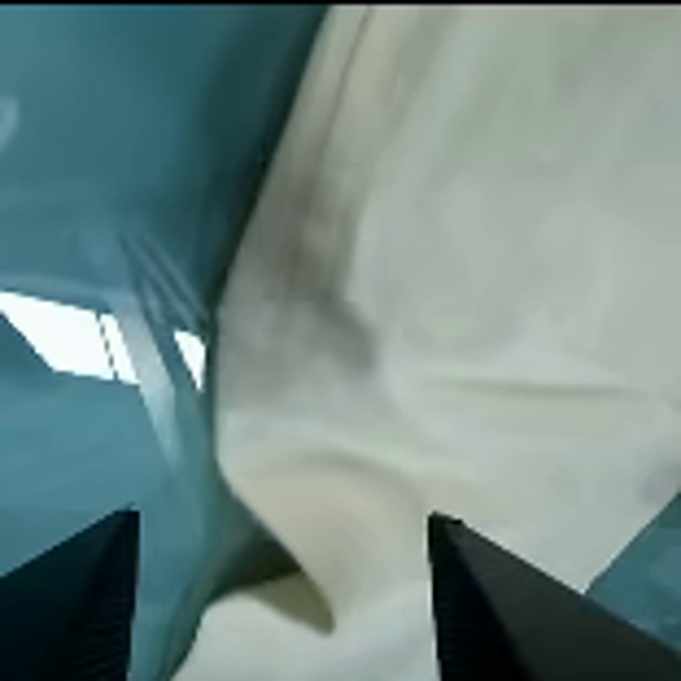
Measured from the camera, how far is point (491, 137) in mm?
202

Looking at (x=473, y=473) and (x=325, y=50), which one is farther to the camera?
(x=473, y=473)

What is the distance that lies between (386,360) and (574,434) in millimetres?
101

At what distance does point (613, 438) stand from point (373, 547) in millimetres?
90

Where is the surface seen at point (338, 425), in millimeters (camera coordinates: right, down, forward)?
(-1, 19, 238)

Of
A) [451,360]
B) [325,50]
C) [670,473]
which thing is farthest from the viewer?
[670,473]

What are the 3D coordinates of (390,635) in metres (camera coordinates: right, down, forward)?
(0.016, 0.093, 0.329)

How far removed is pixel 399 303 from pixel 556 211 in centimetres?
4.0

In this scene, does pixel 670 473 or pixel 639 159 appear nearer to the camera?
pixel 639 159

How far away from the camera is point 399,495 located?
273 millimetres

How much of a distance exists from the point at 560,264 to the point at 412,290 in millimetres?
44

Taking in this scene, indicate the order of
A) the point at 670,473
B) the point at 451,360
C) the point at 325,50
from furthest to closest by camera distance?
the point at 670,473
the point at 451,360
the point at 325,50

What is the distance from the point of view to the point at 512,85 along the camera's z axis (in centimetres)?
19.6

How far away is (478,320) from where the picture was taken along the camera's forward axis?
0.239 metres

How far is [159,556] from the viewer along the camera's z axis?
23.9 cm

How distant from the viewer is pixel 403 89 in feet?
0.604

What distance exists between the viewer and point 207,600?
263 mm

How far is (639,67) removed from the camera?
0.212 m

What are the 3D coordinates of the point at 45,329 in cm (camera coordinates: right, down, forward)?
(-5.0, -0.2, 17.8)

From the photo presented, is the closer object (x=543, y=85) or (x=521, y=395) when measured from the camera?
(x=543, y=85)

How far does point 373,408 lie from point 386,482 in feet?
0.114

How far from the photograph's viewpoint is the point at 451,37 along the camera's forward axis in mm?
181
